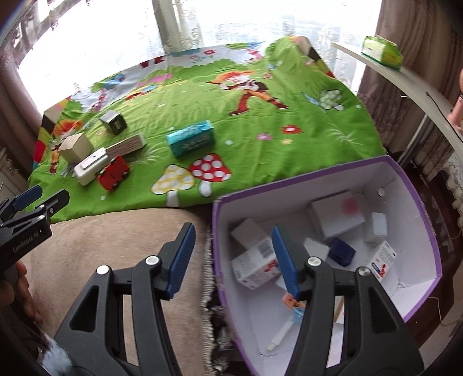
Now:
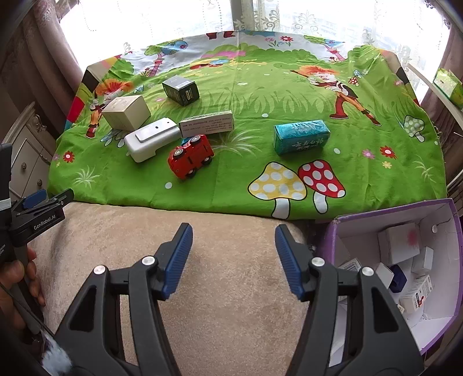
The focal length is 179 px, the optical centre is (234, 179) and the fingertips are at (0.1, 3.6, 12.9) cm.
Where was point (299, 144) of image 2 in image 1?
[187, 145]
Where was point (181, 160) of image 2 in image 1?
[106, 177]
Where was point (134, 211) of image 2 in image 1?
[81, 220]
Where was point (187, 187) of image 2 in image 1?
[113, 196]
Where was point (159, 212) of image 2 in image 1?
[96, 217]
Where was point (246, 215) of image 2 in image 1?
[149, 208]
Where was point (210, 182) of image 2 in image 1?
[127, 189]
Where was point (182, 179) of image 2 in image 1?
[110, 191]
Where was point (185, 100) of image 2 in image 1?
[115, 130]
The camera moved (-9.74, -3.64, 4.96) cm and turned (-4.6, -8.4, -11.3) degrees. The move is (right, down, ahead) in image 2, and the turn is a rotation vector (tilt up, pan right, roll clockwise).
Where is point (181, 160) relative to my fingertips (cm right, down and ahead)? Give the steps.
Same point in image 1: (106, 177)
Lens distortion: too large to triangulate
Estimated depth ≈ 19.8 cm
Right of the camera ≈ -6.0 cm
Down from the camera ≈ -2.2 cm
From the fingertips = (right, down, depth) - fingertips = (-6.0, -2.2, 19.8) - (0.1, 3.6, 12.9) = (-6.1, -5.8, 6.9) cm
Between the fingers? no
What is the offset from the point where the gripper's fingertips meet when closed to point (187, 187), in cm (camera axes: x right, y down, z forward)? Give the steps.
Same point in image 1: (113, 196)
Lens distortion: too large to triangulate
Estimated depth ≈ 20.8 cm
Right of the camera = (x - centre x) * depth / focal length = (187 - 234) * 20.8 / 179 = -5.5 cm
Down from the camera = (y - centre y) * depth / focal length = (187 - 179) * 20.8 / 179 = 0.9 cm
From the fingertips = (right, down, depth) - fingertips = (-5.5, 0.9, 20.8) - (0.1, 3.6, 12.9) = (-5.6, -2.7, 7.9) cm
Between the fingers? no
